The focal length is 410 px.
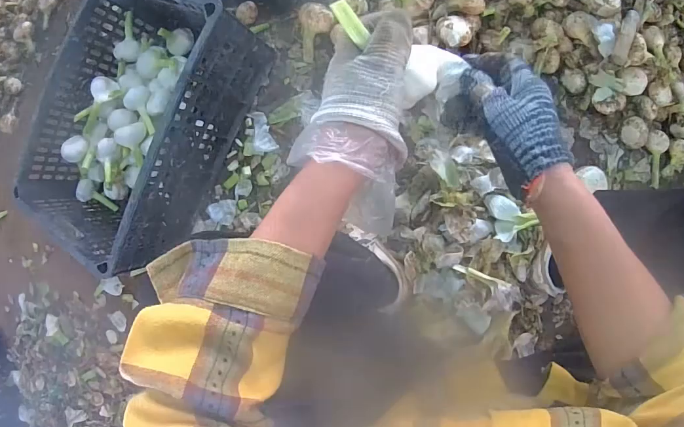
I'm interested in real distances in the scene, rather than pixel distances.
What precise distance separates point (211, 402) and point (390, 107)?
0.725 feet

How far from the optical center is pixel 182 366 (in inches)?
9.05

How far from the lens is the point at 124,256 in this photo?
0.55 metres

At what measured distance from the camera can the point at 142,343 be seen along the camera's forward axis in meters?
0.24

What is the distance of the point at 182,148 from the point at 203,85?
0.10 m

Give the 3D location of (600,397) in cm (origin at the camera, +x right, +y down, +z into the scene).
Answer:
(21.3, 14.4, 25.4)

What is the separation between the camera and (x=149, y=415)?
22.1 cm

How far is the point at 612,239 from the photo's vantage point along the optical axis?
23.9 cm

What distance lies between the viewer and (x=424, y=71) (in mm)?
283

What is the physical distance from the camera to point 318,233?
0.27 meters

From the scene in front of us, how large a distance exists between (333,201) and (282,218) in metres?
0.04

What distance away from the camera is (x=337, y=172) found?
274mm

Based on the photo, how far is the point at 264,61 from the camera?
0.67 metres

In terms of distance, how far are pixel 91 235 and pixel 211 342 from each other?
0.50 metres

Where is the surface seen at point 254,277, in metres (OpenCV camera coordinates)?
(-0.056, 0.041, 0.255)

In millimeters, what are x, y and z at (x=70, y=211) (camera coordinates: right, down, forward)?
(-487, -13, 609)
